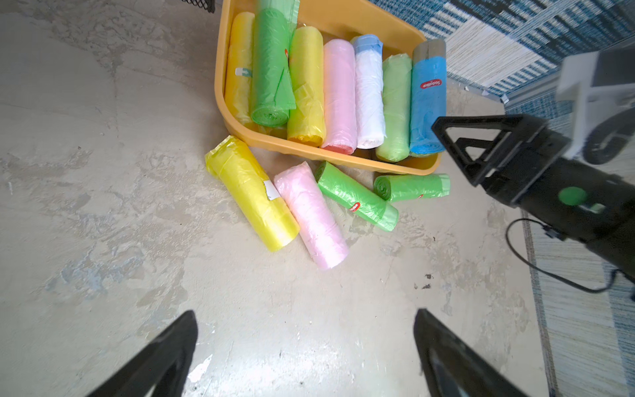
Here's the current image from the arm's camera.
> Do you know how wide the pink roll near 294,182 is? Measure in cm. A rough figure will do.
roughly 4 centimetres
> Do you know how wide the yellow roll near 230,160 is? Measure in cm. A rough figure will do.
roughly 5 centimetres
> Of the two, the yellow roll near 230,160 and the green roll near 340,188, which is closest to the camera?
the yellow roll
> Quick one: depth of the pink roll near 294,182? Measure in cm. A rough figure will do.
roughly 28 centimetres
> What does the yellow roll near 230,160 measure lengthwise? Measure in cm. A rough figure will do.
roughly 13 centimetres
